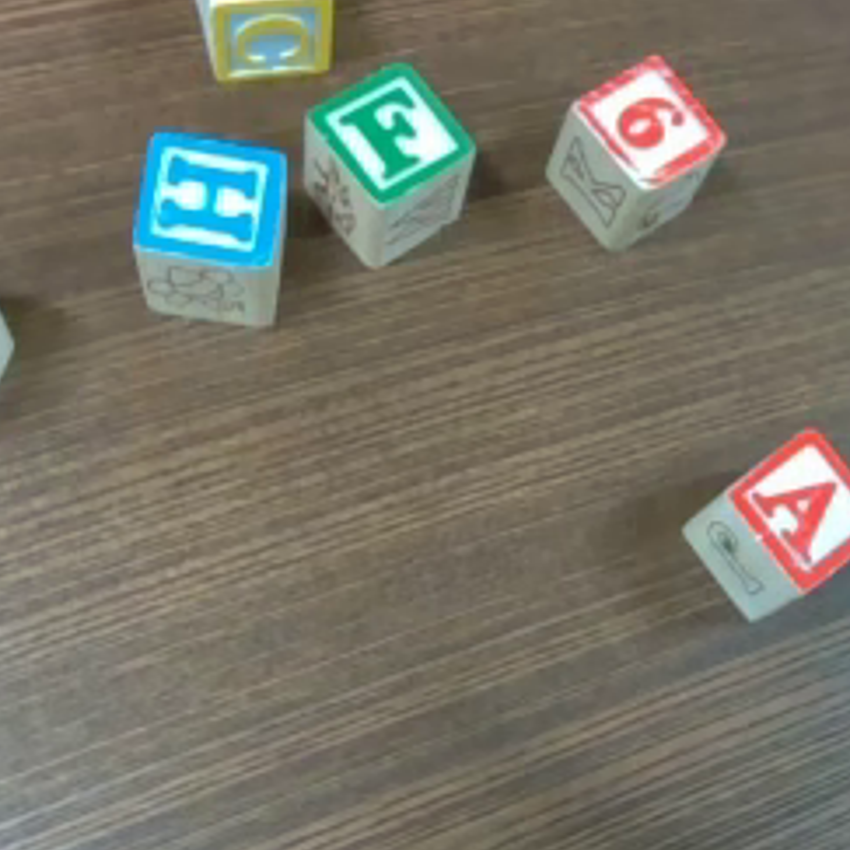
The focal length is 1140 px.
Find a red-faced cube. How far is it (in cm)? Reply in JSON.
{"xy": [638, 141], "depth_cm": 27.2}
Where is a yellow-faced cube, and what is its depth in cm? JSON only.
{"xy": [257, 22], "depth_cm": 27.1}
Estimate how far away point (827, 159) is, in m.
0.320
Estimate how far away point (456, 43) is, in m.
0.305
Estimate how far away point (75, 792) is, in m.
0.238
